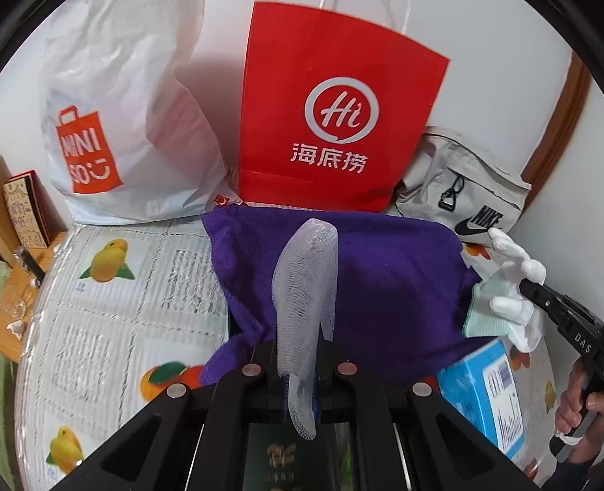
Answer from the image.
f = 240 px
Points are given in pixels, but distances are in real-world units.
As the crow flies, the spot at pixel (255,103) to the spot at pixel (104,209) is 22.1 cm.
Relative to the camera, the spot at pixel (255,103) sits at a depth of 23.6 cm.
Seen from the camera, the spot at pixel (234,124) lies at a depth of 32.4 cm.
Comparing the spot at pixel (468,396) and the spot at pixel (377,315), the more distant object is the spot at pixel (377,315).
